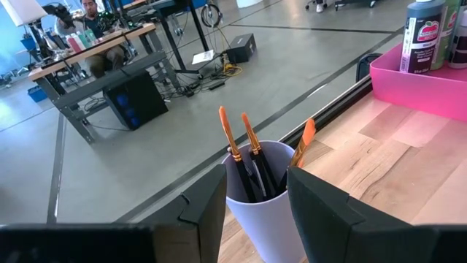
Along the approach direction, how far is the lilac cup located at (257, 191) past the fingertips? Approx. 11.5 centimeters.
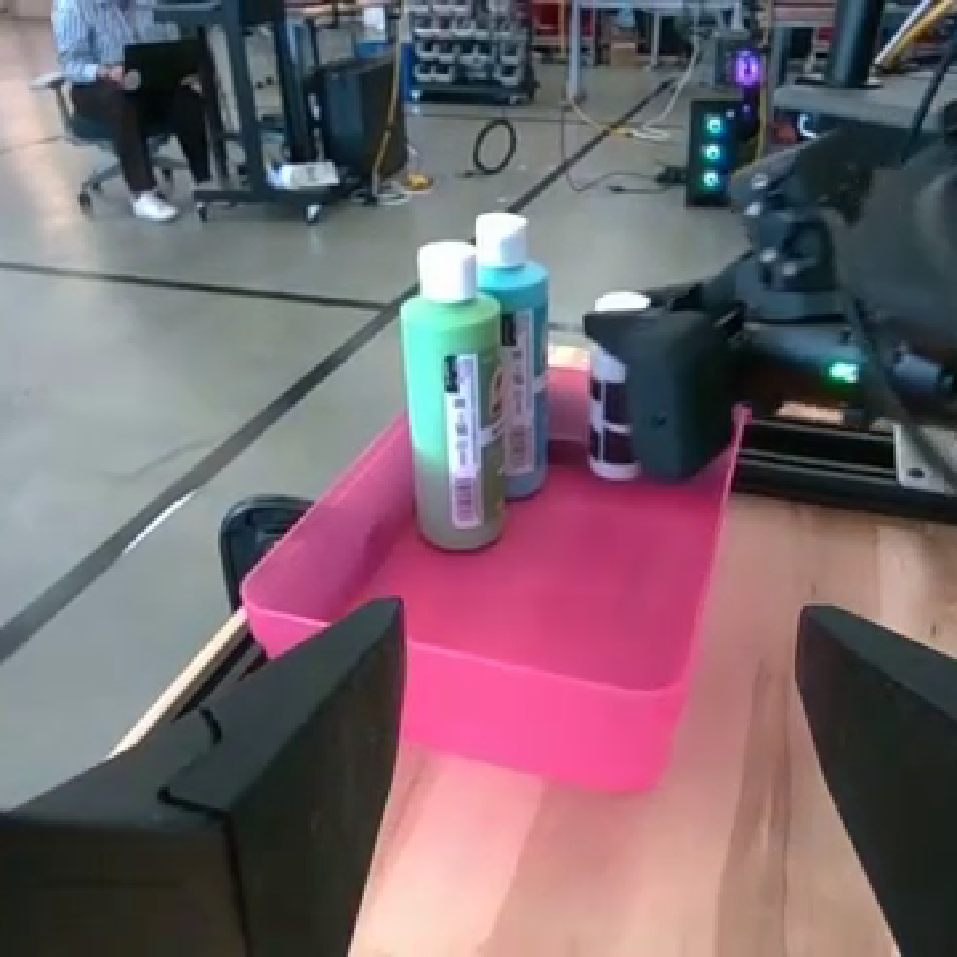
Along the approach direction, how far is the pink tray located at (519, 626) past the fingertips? Approx. 28.3 centimeters.
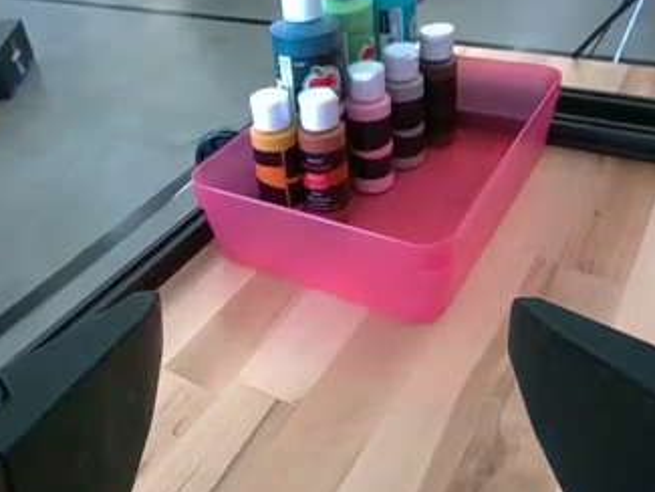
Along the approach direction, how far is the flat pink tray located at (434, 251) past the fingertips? Approx. 22.7 centimeters.
